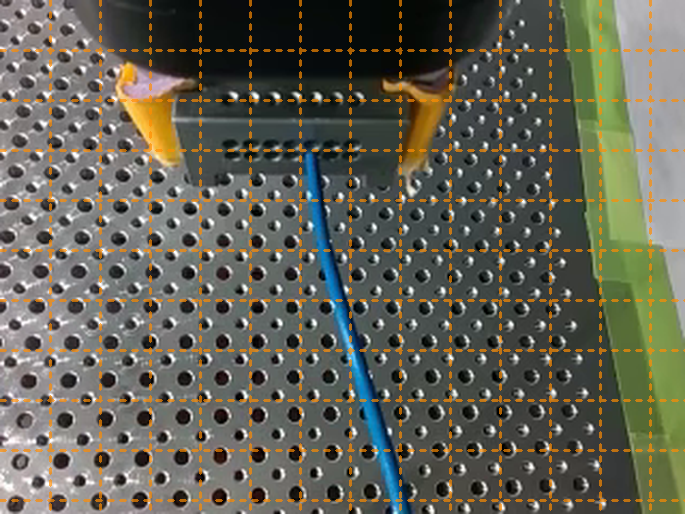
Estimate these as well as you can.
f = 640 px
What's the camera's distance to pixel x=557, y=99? About 18.1 inches.
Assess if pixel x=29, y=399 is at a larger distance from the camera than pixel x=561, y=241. Nope.
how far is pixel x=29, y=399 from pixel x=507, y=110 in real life About 13.7 inches.
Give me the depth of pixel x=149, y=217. About 14.7 inches.
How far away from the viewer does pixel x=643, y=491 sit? About 15.0 inches.
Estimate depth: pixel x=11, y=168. About 14.5 inches.
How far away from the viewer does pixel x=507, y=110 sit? About 17.6 inches.
